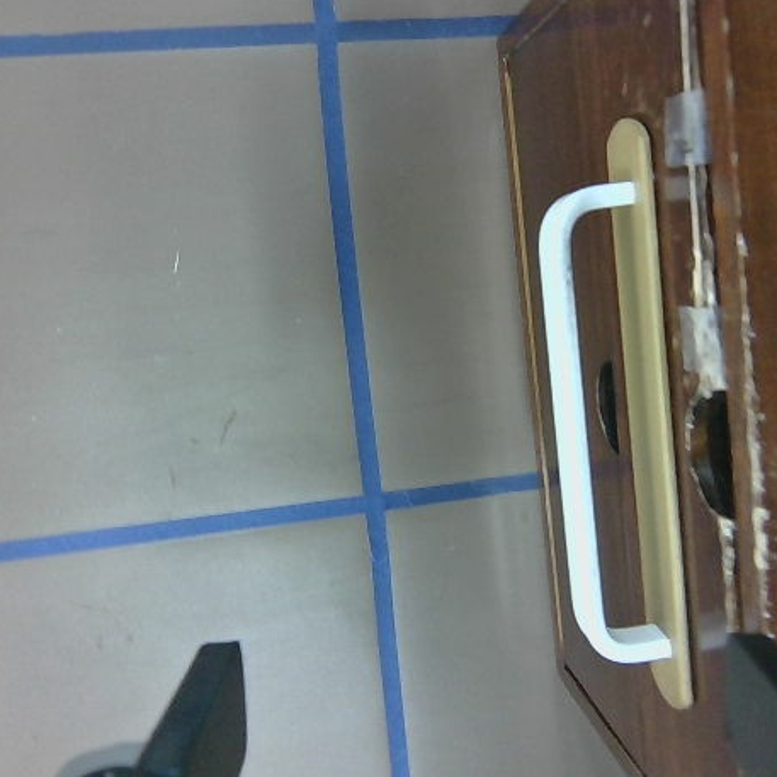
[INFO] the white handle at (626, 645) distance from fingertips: 13.7 centimetres
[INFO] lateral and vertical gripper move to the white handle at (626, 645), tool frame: 6.0 centimetres to the right; 5.1 centimetres down
